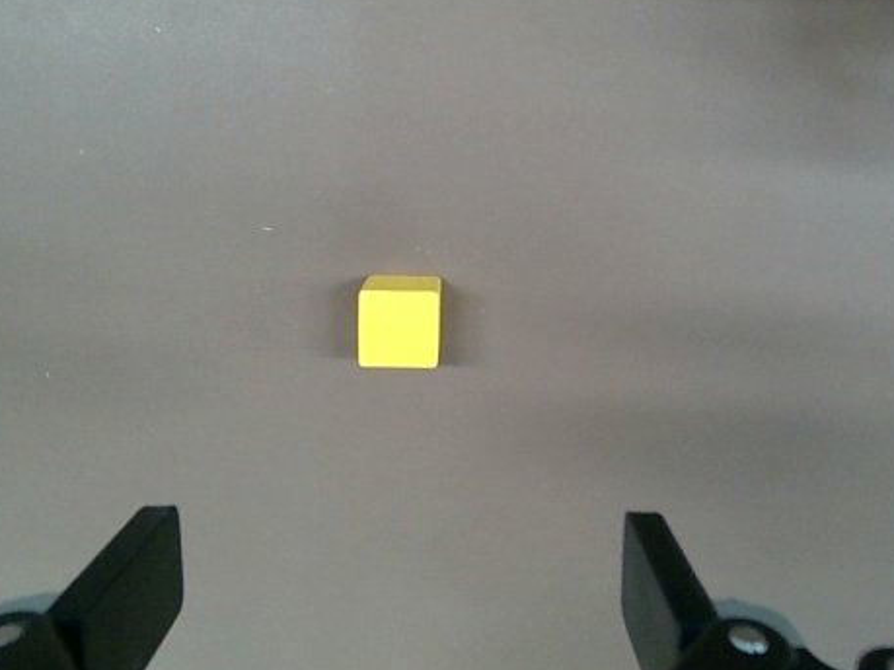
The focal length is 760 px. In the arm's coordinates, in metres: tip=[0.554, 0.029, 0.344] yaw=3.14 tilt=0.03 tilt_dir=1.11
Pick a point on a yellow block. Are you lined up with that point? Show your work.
Yellow block: pixel (400, 306)
Spot straight below the gripper: (444, 270)
Offset right in the image ≈ -0.026 m
Offset up in the image ≈ -0.014 m
Image right, in the arm's axes = (cos(yaw), sin(yaw)) = (cos(3.14), sin(3.14)) = (-1.000, 0.002)
Image up, in the arm's axes = (-sin(yaw), cos(yaw)) = (-0.002, -1.000)
Move = offset right × image right + offset up × image up = -0.026 × (-1.000, 0.002) + (-0.014) × (-0.002, -1.000) = (0.026, 0.014) m
Goal = tip + move = (0.554, 0.029) + (0.026, 0.014) = (0.580, 0.043) m
Distance to move = √(0.026² + 0.014²) = 0.030 m
Lined up (within 0.02 m)? 0.030 ≥ 0.02, so no
